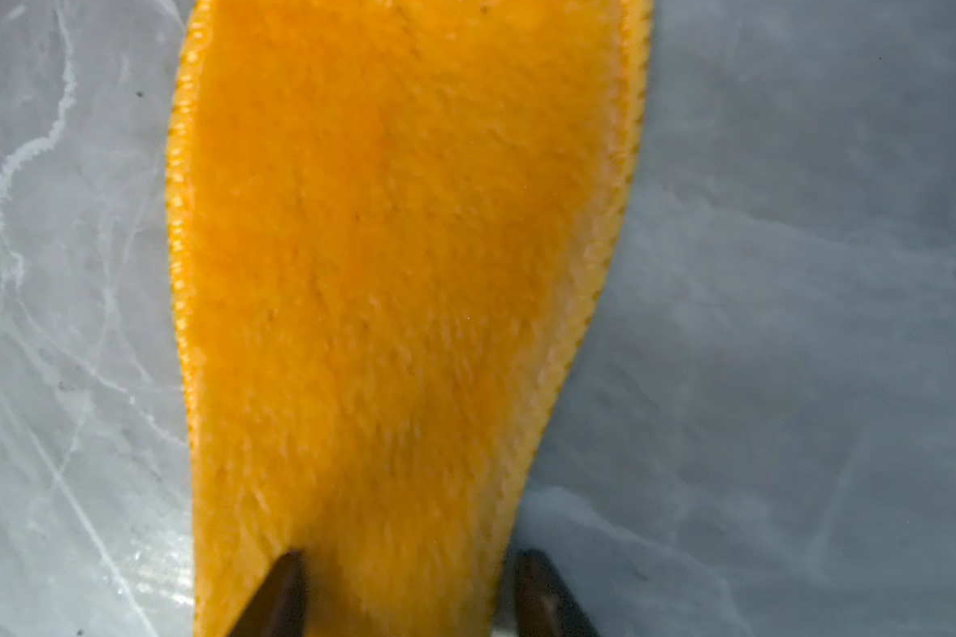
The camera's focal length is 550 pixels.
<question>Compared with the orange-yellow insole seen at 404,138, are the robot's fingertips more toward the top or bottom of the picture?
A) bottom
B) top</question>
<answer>A</answer>
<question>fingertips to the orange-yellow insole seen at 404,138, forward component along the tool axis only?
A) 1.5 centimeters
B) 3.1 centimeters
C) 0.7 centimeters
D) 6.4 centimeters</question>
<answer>B</answer>
